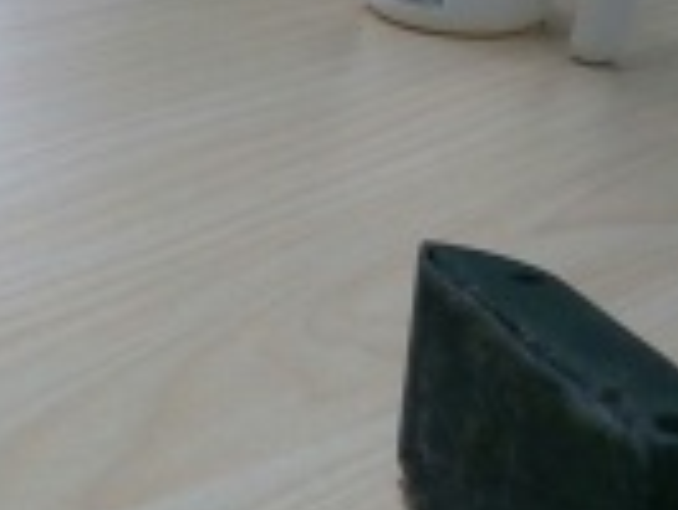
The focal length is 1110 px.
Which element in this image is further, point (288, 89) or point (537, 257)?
point (288, 89)

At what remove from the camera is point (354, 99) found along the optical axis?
374 mm

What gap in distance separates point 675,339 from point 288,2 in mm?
252

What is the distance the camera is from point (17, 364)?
219mm

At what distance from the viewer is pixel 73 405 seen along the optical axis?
0.690 ft

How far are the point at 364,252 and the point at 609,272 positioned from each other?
5.7cm

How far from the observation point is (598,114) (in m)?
0.385

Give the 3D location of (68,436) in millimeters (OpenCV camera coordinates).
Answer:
(-50, 34, 203)

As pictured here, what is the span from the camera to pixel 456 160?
0.338 metres

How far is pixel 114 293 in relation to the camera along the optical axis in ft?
0.816

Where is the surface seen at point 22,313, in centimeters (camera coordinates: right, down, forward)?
(-6.9, 1.3, 23.6)

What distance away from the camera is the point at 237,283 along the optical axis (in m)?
0.261

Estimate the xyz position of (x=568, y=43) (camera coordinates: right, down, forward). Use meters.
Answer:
(0.082, -0.080, 0.451)

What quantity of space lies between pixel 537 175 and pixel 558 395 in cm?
25.9

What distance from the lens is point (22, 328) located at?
0.231 meters

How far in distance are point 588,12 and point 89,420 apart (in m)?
0.273

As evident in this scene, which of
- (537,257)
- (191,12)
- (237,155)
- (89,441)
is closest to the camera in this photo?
(89,441)

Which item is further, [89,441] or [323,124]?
[323,124]

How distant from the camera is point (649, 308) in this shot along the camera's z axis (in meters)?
0.277

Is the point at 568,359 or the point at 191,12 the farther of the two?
the point at 191,12

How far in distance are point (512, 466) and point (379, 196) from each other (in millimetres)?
224

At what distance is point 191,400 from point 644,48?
0.965 feet

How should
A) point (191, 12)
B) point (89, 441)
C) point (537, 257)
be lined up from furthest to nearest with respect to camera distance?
point (191, 12), point (537, 257), point (89, 441)
